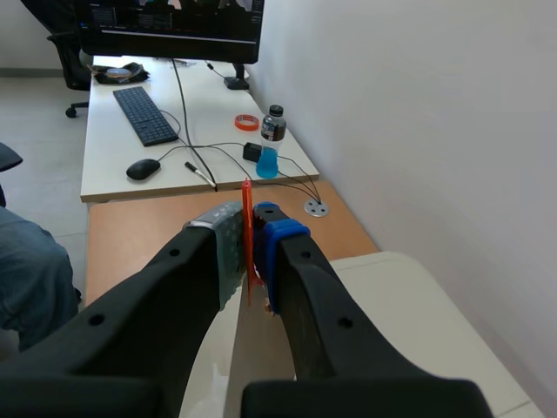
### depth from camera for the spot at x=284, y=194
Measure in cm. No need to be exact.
103cm or so.

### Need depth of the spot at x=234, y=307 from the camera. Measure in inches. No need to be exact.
The camera is 18in from the spot at x=234, y=307.

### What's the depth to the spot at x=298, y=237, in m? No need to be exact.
I'd say 0.10m.

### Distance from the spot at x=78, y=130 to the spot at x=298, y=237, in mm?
About 2624mm apart.

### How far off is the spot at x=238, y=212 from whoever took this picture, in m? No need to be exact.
The camera is 0.12m from the spot at x=238, y=212.

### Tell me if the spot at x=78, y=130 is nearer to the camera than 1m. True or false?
False.

